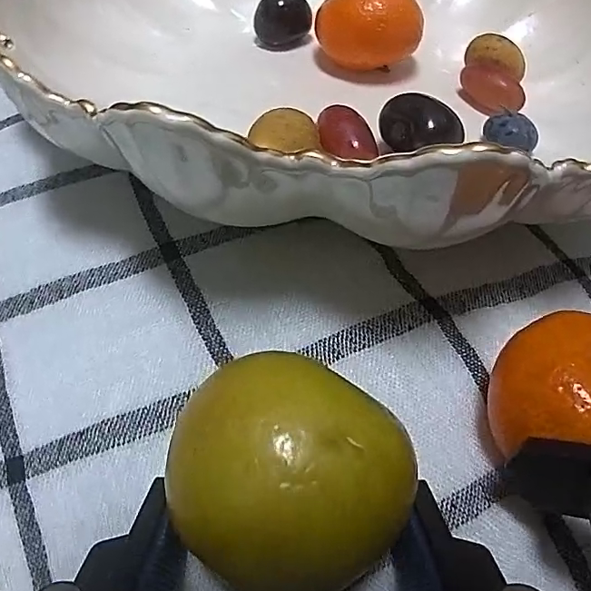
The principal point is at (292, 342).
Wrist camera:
Relative to the camera, where is the mandarin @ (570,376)? Axes are x right, y down, z forward; units are cm.
6.1, 0.5, 11.0
